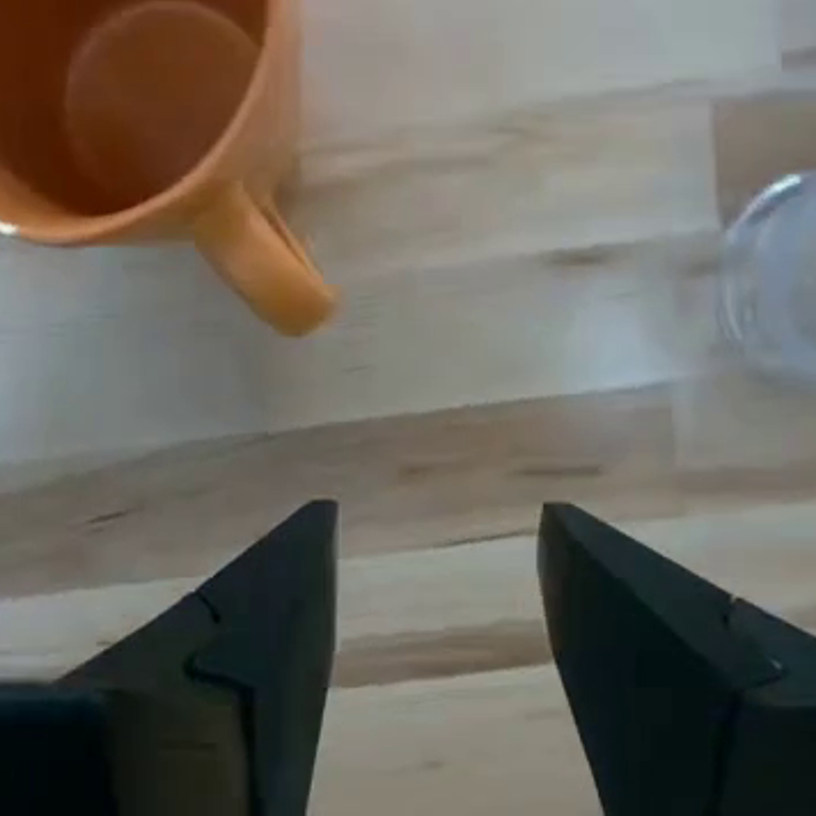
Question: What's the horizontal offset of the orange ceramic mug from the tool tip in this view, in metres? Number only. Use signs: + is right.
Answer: -0.106

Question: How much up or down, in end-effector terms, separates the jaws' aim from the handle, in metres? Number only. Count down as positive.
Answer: -0.035

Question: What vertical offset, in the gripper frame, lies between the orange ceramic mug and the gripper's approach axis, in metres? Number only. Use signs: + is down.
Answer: -0.062

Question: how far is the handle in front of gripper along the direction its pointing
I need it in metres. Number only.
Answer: 0.058

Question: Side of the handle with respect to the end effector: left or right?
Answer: left

